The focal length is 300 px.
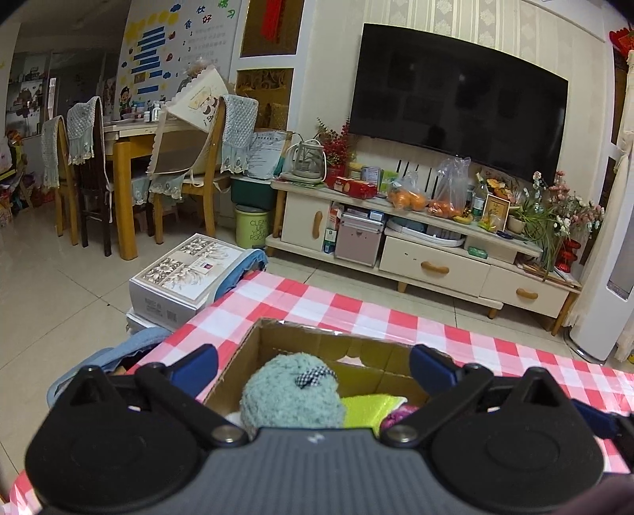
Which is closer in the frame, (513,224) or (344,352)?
(344,352)

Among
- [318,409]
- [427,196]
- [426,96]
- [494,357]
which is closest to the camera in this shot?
[318,409]

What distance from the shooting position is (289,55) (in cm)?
136.6

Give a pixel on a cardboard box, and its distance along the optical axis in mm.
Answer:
[317,339], 293 mm

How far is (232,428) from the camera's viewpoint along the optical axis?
0.061 m

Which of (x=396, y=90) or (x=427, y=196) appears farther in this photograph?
(x=427, y=196)

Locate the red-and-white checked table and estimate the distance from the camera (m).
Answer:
(396, 317), 0.508 m

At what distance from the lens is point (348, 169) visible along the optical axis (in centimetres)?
147.9

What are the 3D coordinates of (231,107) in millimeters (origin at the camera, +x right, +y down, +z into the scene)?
(-404, -825, 1215)

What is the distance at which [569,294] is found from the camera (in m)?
1.130

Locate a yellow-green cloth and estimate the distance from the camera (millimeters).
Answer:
(371, 408), 258 millimeters

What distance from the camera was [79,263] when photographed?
1.281 meters

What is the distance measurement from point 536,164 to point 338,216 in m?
1.118

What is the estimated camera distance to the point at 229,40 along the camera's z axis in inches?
56.04

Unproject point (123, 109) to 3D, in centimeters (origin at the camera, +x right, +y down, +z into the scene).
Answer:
(-172.8, -152.7, 191.7)

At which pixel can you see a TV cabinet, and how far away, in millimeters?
(436, 254), 1294 millimeters

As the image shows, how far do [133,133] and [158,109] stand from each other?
0.186m

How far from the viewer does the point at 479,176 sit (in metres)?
1.303

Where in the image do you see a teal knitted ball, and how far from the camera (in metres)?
(291, 392), 0.192 metres

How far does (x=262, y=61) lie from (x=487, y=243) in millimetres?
1636

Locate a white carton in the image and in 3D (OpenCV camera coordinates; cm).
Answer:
[186,273], at (-25.1, -0.9, 54.2)

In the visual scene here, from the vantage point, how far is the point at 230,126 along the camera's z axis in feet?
4.120

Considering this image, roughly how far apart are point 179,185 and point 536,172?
6.165 ft
